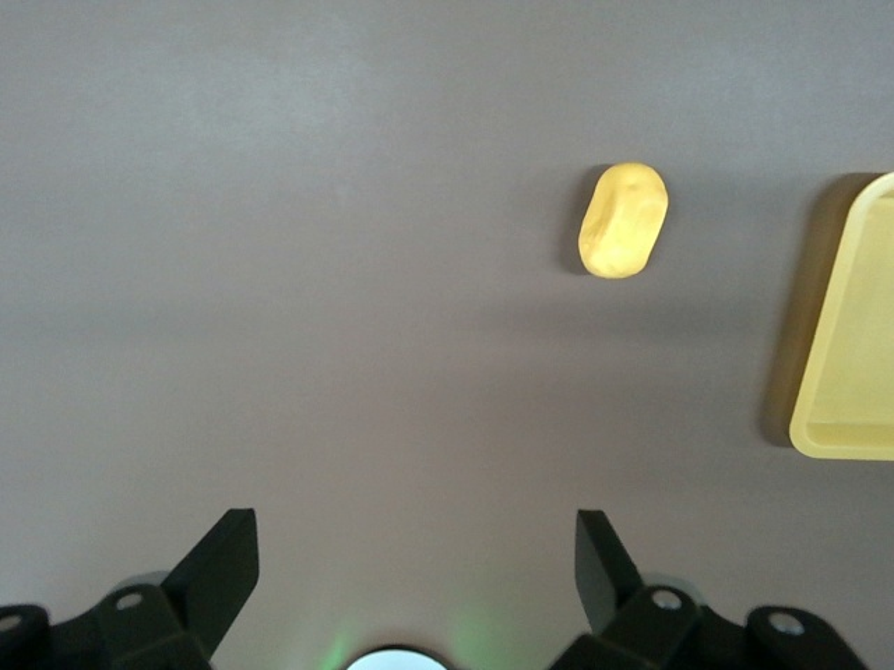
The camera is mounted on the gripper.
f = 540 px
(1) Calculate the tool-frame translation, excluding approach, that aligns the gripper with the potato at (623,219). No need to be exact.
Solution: right 0.14 metres / up 0.13 metres
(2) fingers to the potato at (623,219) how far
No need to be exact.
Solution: 0.32 metres
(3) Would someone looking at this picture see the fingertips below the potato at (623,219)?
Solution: yes
